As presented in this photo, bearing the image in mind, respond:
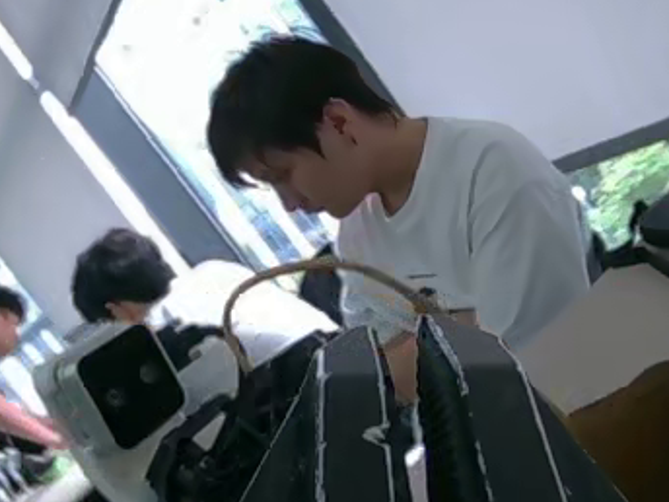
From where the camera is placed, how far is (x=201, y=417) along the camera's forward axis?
0.286 m

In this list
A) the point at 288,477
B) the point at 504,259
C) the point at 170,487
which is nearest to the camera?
the point at 288,477

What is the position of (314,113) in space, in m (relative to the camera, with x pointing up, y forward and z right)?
(0.168, 0.945, -0.025)

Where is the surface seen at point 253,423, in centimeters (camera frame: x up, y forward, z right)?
(-6.0, 26.5, -2.8)

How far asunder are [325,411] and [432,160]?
89.2cm

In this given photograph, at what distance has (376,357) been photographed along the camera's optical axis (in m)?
0.082

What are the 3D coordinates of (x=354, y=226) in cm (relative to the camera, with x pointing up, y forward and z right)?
(3.2, 103.8, 2.7)

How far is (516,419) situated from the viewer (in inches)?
2.85

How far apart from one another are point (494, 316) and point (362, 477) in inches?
34.92

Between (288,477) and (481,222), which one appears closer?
(288,477)

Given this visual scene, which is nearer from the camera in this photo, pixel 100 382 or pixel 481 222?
pixel 100 382

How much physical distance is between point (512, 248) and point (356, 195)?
207mm

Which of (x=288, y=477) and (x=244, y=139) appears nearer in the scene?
(x=288, y=477)

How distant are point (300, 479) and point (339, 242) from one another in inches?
39.67

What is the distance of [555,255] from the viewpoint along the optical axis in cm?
90.9

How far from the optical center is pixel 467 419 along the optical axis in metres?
0.073

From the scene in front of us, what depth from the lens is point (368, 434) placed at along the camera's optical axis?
7.0 centimetres

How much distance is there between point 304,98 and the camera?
3.088 ft

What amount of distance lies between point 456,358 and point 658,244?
67.3cm

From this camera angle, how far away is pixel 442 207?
37.18 inches

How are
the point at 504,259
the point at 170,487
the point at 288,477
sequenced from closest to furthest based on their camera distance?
the point at 288,477 < the point at 170,487 < the point at 504,259

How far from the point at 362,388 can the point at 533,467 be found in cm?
1.8

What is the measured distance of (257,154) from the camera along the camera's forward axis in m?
0.962
